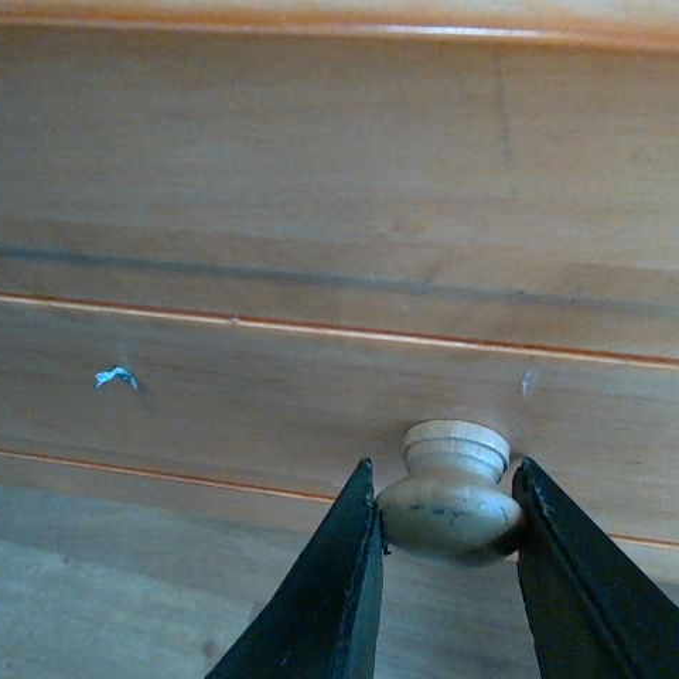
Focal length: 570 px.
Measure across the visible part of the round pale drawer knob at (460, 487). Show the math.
Actual span ≈ 2.3 cm
Edge pixels: (429, 560), (487, 428)
Span in pixels = √((487 − 429)² + (560 − 428)²) = 144 px
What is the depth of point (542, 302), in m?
0.07
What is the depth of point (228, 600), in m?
0.40
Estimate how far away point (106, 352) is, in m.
0.10
